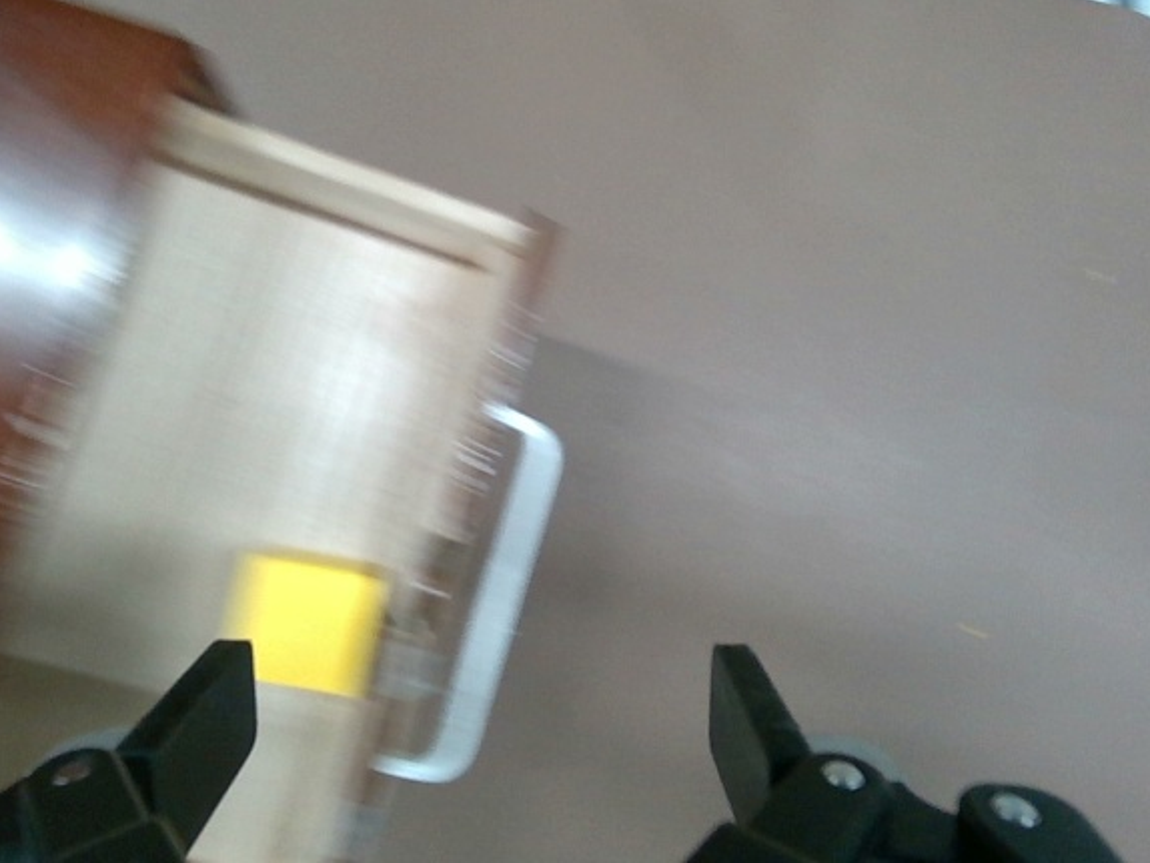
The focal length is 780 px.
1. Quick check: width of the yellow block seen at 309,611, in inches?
2.5 in
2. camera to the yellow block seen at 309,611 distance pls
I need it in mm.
Roughly 327 mm from the viewpoint.
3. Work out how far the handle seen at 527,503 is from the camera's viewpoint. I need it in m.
0.496 m, roughly.
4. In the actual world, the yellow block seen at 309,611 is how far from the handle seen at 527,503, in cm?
Looks like 19.3 cm.
